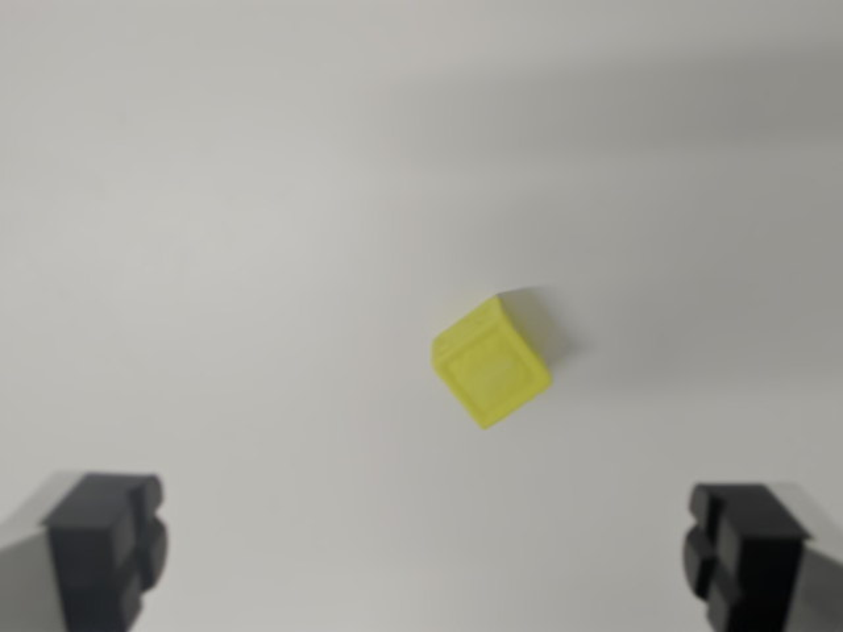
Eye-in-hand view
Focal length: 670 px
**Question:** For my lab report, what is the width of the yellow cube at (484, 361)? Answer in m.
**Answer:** Roughly 0.053 meters

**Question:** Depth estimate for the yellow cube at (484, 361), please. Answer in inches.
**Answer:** Roughly 15.7 inches

